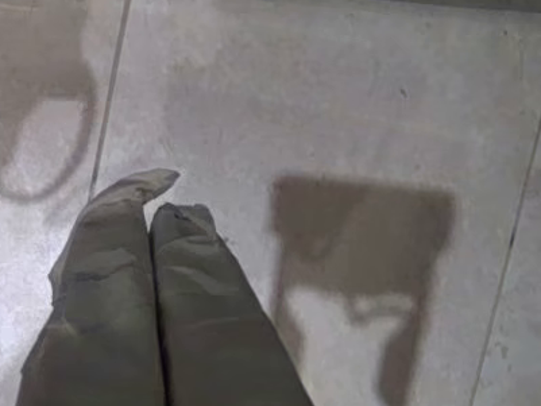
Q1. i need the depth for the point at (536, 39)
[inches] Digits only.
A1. 30.8

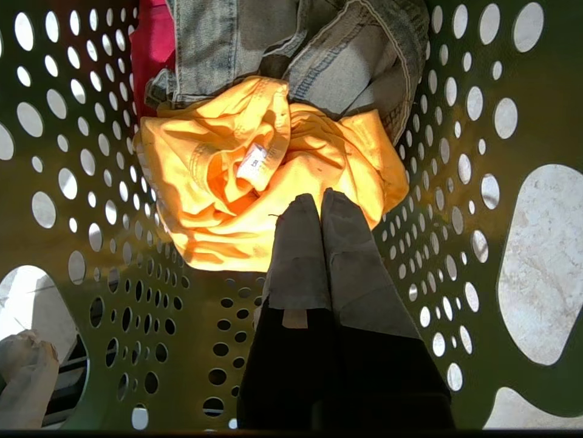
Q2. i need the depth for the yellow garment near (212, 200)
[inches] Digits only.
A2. 11.6

